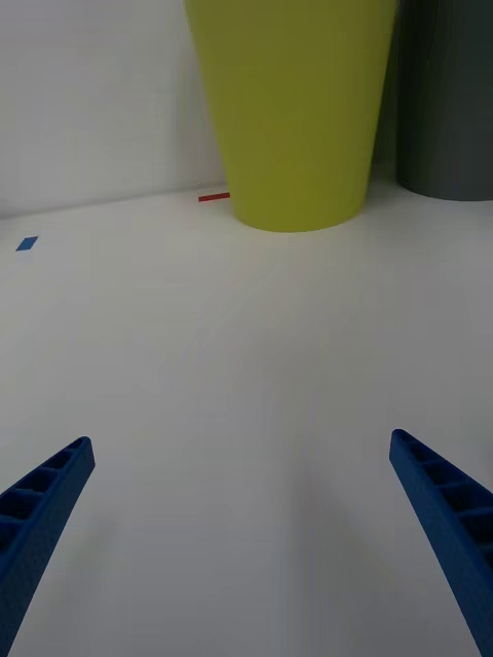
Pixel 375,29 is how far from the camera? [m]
0.319 m

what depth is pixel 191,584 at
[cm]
17.7 cm

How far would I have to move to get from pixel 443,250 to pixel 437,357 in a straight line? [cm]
15.2 cm

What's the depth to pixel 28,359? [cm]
31.1 cm

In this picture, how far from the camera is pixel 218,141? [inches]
16.3 in

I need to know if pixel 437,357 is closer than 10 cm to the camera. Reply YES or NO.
NO

